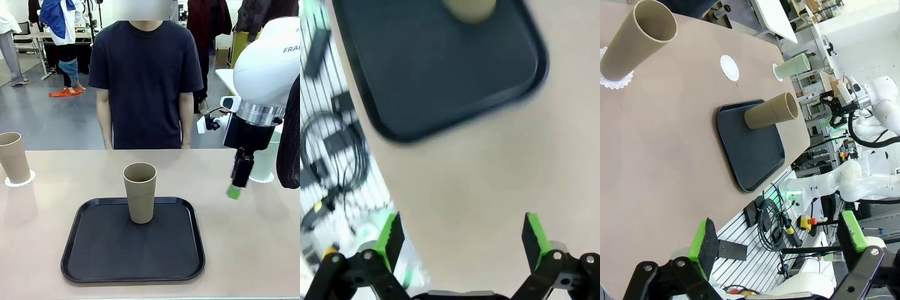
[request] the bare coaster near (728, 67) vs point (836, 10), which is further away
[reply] point (836, 10)
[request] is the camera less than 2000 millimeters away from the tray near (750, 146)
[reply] yes
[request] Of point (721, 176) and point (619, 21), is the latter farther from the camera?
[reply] no
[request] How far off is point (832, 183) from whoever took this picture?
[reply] about 1037 millimeters
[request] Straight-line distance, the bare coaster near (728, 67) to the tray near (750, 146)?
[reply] about 274 millimeters
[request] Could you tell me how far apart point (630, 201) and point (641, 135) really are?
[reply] about 132 millimeters
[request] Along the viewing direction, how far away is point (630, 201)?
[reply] about 362 millimeters
